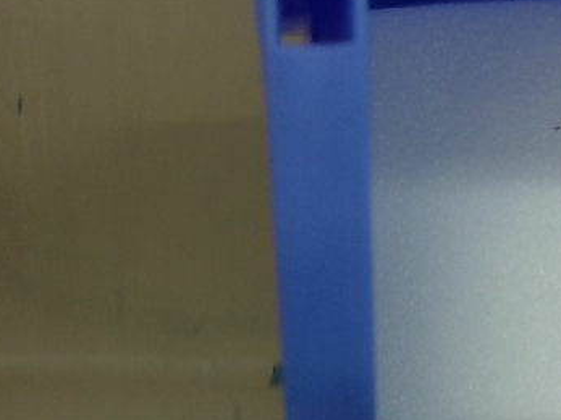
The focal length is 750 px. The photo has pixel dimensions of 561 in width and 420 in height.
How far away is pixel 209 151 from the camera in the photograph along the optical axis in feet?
1.025

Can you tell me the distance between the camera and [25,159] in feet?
1.034

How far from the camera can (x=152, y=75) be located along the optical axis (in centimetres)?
30.7

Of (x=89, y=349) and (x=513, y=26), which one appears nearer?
(x=513, y=26)

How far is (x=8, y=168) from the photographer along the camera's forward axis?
0.316m

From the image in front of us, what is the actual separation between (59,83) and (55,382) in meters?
0.130

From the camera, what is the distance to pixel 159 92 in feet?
1.012

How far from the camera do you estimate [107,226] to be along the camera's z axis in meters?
0.319

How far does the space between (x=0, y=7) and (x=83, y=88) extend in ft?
0.142

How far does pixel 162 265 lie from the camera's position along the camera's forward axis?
322mm

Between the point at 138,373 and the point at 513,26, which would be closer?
the point at 513,26

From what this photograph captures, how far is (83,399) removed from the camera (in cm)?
33.4

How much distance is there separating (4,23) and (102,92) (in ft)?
0.150

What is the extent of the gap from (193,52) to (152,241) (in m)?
0.080

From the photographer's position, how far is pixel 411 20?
10.94 inches

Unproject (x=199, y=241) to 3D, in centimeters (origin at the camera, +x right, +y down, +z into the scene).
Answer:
(-3.4, 1.4, 31.9)

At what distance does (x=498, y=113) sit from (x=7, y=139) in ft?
0.644

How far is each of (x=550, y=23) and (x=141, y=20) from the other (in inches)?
6.13

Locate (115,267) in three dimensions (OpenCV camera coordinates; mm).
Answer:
(-71, 25, 322)

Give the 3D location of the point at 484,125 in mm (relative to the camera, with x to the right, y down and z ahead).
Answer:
(76, -32, 280)
